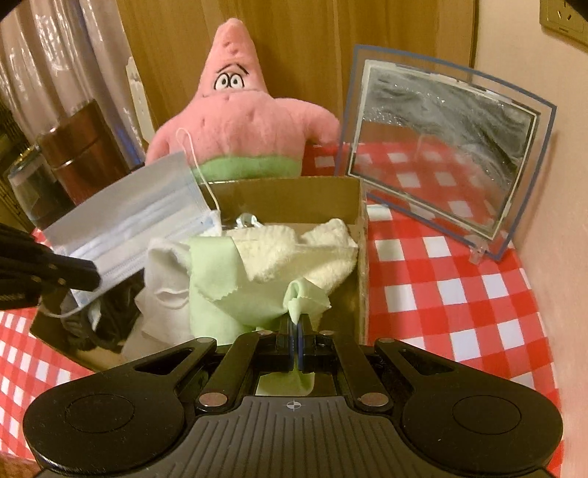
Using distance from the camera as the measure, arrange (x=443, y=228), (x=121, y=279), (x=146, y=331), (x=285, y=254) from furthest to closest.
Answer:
(x=443, y=228), (x=121, y=279), (x=285, y=254), (x=146, y=331)

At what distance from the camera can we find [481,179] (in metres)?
0.212

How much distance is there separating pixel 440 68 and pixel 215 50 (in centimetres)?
25.9

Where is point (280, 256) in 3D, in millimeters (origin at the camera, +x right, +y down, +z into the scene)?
(-9, 1, 204)

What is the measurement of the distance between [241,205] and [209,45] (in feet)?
0.789

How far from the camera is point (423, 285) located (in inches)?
9.46

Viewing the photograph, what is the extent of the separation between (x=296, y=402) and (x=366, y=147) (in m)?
0.284

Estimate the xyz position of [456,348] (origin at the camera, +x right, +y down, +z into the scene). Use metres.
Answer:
(0.141, 0.081, 0.198)

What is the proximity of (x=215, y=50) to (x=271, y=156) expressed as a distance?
0.168 metres

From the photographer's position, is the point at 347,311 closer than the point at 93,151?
Yes

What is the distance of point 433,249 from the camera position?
263 millimetres

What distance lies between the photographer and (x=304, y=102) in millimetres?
284

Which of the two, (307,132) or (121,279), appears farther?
(307,132)

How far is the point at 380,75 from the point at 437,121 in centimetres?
7.5

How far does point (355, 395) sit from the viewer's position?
5.7 centimetres

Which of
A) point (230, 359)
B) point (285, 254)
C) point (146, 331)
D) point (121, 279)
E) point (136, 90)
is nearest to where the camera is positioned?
point (230, 359)

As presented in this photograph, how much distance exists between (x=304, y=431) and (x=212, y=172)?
26.4 centimetres

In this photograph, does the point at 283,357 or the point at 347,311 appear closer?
the point at 283,357

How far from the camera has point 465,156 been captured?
0.215 metres

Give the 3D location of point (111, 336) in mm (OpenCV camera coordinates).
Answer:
(-178, 80, 217)

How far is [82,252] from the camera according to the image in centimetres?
21.2

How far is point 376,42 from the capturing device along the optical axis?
0.271 meters

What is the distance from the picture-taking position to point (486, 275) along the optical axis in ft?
0.766
